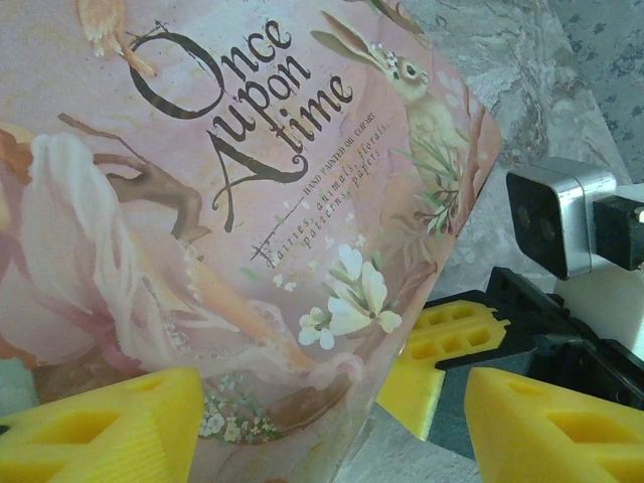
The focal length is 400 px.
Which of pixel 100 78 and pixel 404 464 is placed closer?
pixel 100 78

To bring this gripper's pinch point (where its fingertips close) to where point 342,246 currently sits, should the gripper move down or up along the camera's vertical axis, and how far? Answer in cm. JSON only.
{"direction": "up", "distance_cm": 3.4}

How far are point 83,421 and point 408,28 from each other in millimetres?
181

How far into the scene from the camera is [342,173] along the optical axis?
0.136m

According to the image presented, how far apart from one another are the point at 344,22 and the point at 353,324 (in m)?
0.116

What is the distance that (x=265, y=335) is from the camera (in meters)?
0.110

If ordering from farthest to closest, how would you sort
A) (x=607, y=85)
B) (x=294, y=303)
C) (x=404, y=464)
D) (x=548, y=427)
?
1. (x=607, y=85)
2. (x=404, y=464)
3. (x=294, y=303)
4. (x=548, y=427)

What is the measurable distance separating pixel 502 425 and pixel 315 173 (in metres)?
0.089

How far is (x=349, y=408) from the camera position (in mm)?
118

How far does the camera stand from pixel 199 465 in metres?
0.095

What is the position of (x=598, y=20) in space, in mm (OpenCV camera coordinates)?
(345, -282, 497)

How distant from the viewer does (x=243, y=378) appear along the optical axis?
0.104m

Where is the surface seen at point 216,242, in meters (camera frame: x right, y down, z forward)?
(-0.031, 0.000, 0.110)

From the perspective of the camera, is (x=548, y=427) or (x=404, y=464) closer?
(x=548, y=427)

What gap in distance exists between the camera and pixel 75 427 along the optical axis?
7.1 centimetres

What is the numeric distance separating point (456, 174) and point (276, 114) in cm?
8.0

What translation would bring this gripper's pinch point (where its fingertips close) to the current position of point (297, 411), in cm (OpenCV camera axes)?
(-1.0, 1.2, 1.7)

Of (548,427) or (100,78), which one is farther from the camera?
(100,78)

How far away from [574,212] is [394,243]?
0.225ft

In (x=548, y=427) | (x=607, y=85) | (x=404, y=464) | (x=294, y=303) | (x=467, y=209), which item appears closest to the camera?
(x=548, y=427)

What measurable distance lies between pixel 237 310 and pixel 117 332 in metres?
0.030

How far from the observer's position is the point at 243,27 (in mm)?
130

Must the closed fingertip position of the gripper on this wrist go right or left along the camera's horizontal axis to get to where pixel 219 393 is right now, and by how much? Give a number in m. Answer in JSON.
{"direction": "left", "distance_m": 0.029}

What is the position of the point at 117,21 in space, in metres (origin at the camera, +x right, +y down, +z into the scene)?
(-0.058, -0.061, 0.108)

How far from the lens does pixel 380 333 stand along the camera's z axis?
130mm

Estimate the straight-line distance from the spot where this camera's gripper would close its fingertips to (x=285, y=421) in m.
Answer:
0.024

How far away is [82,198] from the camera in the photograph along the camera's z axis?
95mm
